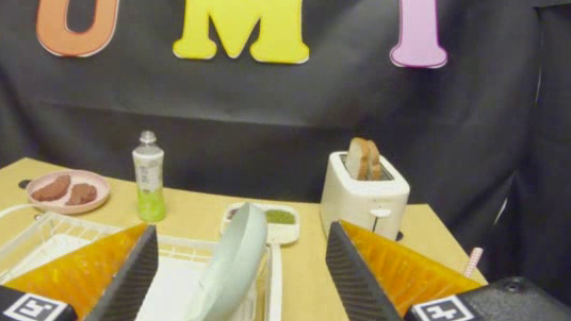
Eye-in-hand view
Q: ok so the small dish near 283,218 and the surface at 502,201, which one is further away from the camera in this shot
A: The surface at 502,201.
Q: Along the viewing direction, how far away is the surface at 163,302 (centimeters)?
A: ~46.1 centimeters.
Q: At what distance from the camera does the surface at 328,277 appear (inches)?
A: ~22.8 inches.
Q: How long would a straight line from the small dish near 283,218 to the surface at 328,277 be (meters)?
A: ~0.227 meters.
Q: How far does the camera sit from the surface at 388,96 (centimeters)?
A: ~87.3 centimeters.
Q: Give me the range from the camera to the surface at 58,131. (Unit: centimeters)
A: ~86.5 centimeters.
